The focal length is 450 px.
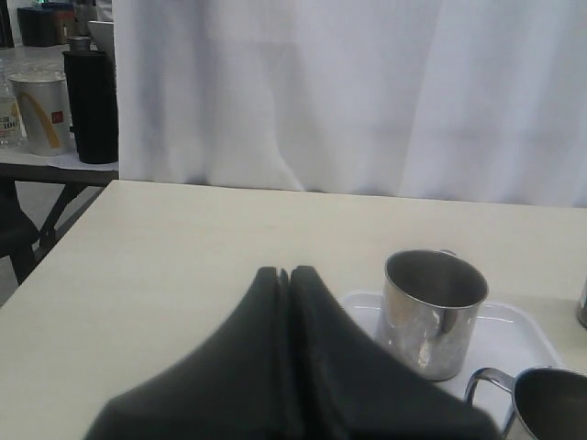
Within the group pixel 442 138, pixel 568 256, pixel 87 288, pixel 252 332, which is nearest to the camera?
pixel 252 332

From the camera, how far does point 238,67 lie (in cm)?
61.5

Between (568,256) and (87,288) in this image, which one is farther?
(568,256)

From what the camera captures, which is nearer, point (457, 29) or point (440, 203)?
point (457, 29)

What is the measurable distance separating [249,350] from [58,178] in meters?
0.786

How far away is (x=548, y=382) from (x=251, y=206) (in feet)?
1.473

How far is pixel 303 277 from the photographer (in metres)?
0.110

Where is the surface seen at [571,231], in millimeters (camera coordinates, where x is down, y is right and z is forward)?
(44, 391, 637)

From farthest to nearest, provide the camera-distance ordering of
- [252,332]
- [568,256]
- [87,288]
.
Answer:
[568,256], [87,288], [252,332]

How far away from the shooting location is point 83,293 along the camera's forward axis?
1.498 ft

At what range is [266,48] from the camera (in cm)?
60.4

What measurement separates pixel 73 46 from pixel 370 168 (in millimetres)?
563

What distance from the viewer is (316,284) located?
0.346 ft

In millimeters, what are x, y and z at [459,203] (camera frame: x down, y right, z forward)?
(5, 259, 703)

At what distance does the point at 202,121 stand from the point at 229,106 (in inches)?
1.81

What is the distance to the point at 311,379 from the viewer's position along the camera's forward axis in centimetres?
6.7

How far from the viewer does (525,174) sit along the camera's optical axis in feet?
2.292

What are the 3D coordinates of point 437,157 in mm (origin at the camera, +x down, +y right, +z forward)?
(-64, 220, 680)

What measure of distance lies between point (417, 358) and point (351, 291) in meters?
0.121

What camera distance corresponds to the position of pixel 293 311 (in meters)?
0.098

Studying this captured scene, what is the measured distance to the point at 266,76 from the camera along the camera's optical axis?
24.42 inches

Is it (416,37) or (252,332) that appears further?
(416,37)

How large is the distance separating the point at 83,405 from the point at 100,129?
0.529m
